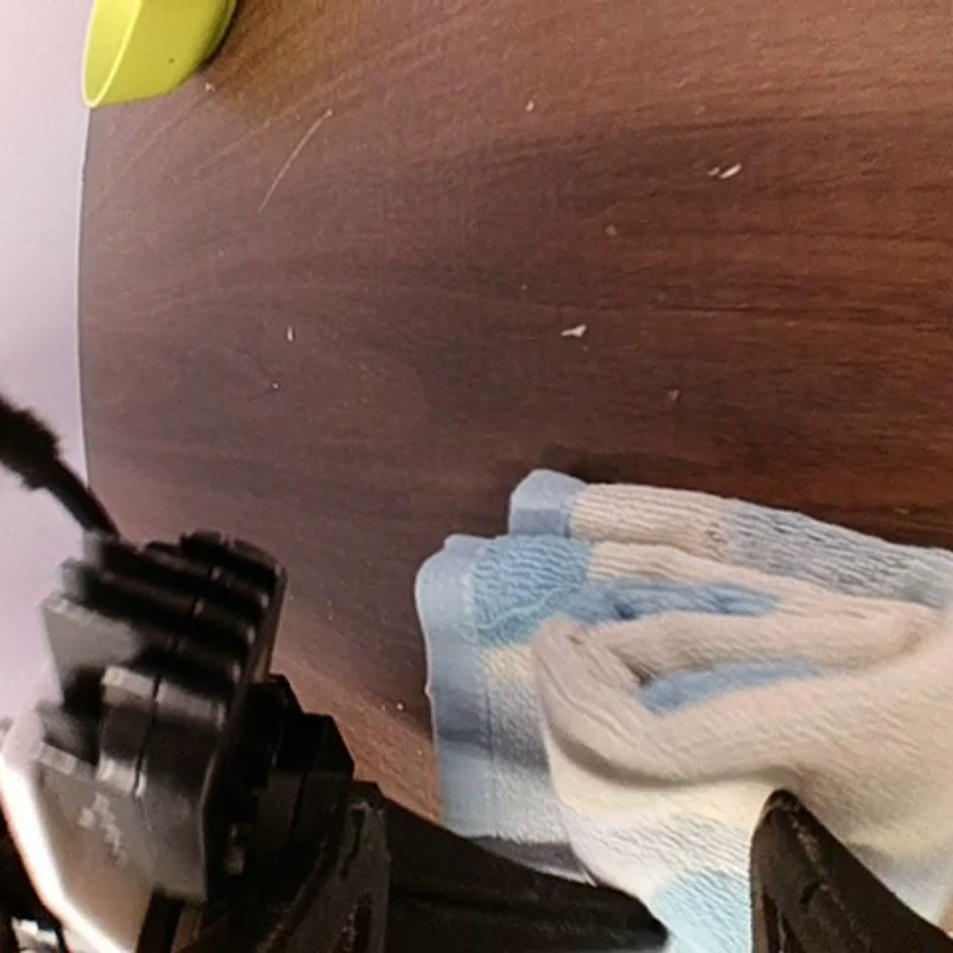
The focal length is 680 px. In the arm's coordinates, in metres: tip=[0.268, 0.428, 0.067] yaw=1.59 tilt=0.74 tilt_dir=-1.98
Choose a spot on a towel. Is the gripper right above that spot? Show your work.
Towel: pixel (656, 660)
Where the gripper would land: (619, 792)
Offset right in the picture ≈ -0.001 m
Offset up in the picture ≈ 0.021 m
Picture right, in the arm's axes = (cos(yaw), sin(yaw)) = (cos(1.59), sin(1.59)) = (-0.019, 1.000)
Picture up, in the arm's axes = (-sin(yaw), cos(yaw)) = (-1.000, -0.019)
Move = offset right * picture right + offset up * picture up = -0.001 * (-0.019, 1.000) + 0.021 * (-1.000, -0.019) = (-0.021, -0.001) m
Goal = tip + move = (0.268, 0.428) + (-0.021, -0.001) = (0.247, 0.427) m
Length of the move = sqrt((-0.021)^2 + (-0.001)^2) = 0.021 m
Lined up (within 0.02 m)? 0.021 >= 0.02, so no
